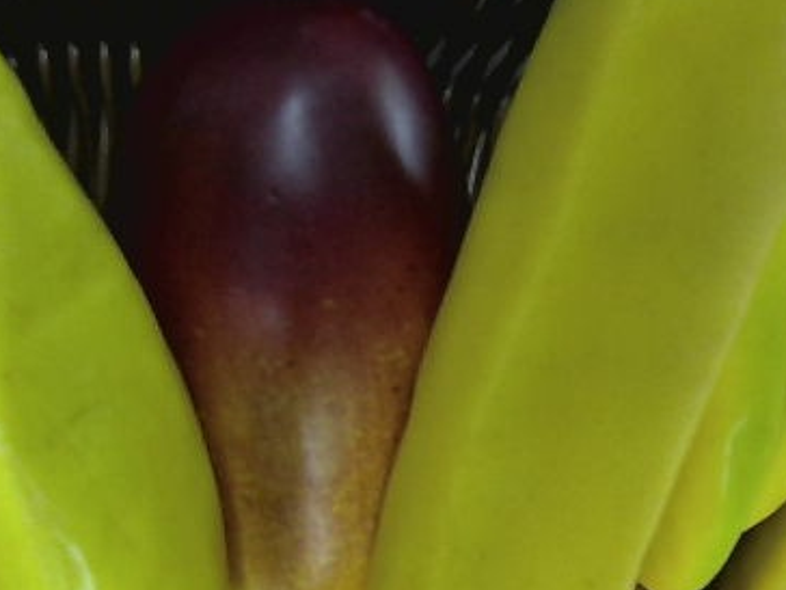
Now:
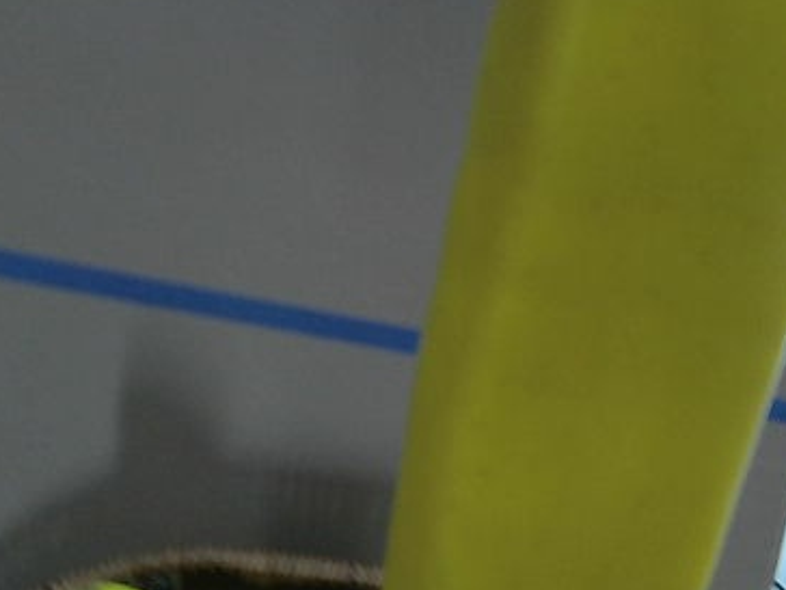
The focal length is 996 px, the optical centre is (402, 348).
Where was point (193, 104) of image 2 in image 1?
out of view
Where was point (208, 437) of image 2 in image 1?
out of view
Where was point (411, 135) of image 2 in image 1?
out of view
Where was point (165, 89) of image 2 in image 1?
out of view
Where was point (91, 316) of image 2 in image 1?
out of view
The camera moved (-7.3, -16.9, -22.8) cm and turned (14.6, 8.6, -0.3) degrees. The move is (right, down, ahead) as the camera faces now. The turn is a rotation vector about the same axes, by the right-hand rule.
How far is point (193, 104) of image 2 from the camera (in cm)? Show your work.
Same point in image 1: out of view, so can't triangulate
Depth by eye: about 36.3 cm
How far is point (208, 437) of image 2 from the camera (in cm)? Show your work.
Same point in image 1: out of view, so can't triangulate
Depth by eye: about 38.5 cm
